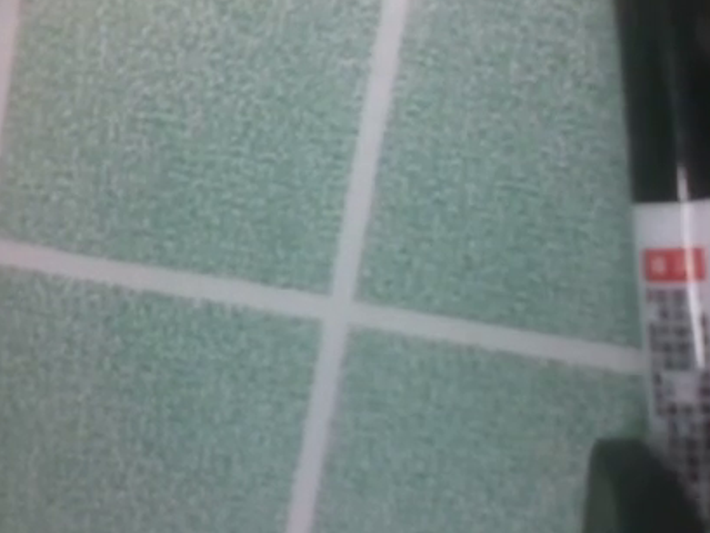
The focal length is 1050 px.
The printed barrel at 709,287 sits 0.11 meters from the camera.
The camera is separated from the point at 429,427 by 0.12 meters.
Seen from the camera, the point at 473,341 lies at a depth of 0.12 meters.
The estimated distance from the point at 44,103 to the printed barrel at 709,287 is 0.07 meters.
Seen from the camera, the point at 568,146 lies at a depth of 0.12 meters.
The point at 113,323 and the point at 429,427 are 0.04 meters apart.
